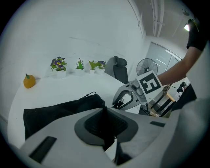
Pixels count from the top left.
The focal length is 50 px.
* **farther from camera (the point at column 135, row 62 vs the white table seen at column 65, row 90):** The point at column 135, row 62
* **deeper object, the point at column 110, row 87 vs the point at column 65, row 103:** The point at column 110, row 87
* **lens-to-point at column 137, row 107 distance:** 10.9 inches
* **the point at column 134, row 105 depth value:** 6.5 inches
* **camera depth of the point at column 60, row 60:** 10.5 inches
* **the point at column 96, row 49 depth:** 18.7 inches
